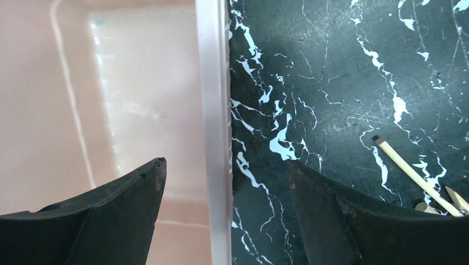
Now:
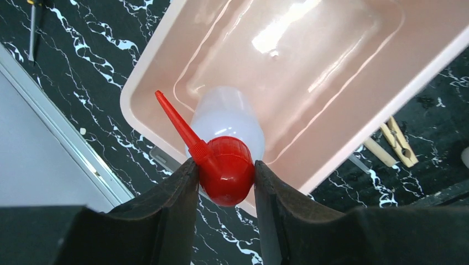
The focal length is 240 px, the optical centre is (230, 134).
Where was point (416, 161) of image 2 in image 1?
out of view
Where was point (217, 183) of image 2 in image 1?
moved
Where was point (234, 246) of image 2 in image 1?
out of view
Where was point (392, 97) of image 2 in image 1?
out of view
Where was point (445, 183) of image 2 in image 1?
out of view
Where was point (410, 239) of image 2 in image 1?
on the gripper
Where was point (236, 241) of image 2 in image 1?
out of view
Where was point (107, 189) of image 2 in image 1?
hidden
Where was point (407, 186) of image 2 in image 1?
out of view
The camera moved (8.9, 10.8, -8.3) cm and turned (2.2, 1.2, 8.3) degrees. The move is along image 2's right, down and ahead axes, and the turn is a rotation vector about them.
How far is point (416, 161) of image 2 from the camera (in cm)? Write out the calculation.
Match in image 1: out of view, so can't triangulate
Estimated depth ≈ 35.0 cm
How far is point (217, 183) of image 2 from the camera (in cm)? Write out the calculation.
Match in image 1: it moved, so can't triangulate
Estimated depth ≈ 12.9 cm
